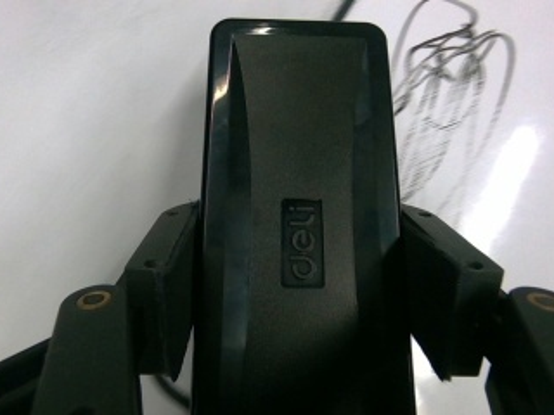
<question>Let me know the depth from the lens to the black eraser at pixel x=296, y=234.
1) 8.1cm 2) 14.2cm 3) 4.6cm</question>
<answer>1</answer>
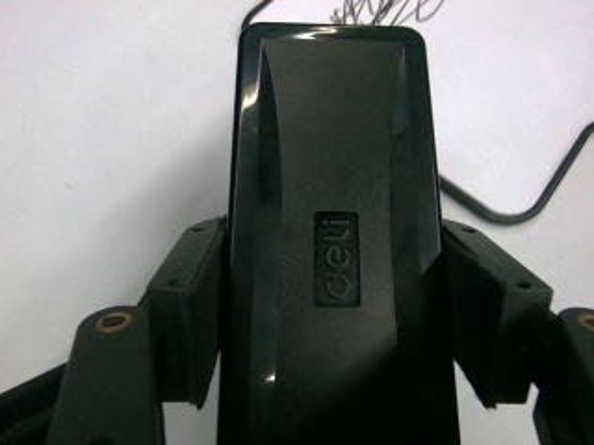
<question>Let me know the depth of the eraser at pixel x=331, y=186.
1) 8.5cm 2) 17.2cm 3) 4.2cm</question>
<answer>1</answer>
